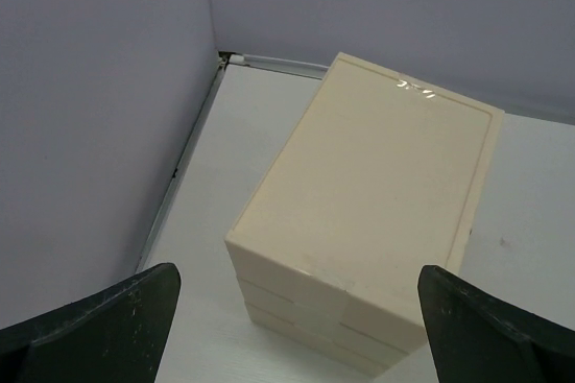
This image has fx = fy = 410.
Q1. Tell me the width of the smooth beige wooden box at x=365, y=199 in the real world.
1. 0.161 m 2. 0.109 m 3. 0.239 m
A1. 1

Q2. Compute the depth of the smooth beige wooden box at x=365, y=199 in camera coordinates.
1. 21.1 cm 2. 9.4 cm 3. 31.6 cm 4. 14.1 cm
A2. 3

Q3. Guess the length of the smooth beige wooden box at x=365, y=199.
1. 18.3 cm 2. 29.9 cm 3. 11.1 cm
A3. 2

